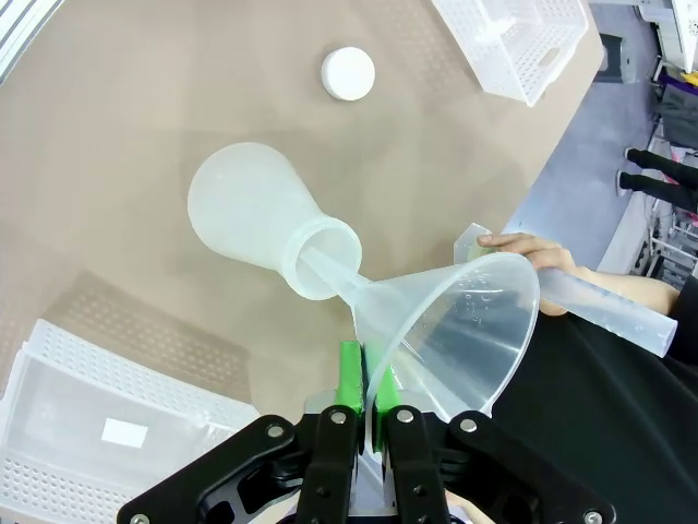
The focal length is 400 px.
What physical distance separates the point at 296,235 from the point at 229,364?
25.1 centimetres

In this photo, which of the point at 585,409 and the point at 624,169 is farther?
the point at 624,169

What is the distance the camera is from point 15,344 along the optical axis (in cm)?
26.9

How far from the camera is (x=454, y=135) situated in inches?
17.93

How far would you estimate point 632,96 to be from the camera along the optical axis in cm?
243.1

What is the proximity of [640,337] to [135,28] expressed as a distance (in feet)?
1.656

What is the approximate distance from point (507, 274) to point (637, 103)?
365.4 centimetres

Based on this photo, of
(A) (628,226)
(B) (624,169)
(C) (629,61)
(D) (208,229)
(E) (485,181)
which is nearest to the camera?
(D) (208,229)

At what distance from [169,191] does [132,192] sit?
0.033 metres

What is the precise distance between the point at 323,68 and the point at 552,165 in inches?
84.82

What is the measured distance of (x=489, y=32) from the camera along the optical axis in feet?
1.130

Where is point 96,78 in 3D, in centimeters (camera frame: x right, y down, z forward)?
(-20.3, -15.2, 24.3)

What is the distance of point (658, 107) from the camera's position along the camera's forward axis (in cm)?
267.8

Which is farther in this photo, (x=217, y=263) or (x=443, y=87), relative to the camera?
(x=443, y=87)

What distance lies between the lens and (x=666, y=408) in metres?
0.353

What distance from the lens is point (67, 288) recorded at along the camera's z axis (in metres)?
0.287

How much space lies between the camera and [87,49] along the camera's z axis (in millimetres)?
229

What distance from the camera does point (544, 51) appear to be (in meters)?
0.425

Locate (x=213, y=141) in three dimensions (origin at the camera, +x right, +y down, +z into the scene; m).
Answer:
(-0.120, -0.111, 0.317)

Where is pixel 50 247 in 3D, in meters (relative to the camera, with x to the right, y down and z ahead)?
(-0.256, -0.018, 0.268)

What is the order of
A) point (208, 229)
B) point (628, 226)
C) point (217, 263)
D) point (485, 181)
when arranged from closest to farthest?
point (208, 229), point (217, 263), point (485, 181), point (628, 226)

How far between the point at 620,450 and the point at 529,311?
1.216 ft

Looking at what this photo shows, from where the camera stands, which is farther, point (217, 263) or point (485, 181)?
point (485, 181)
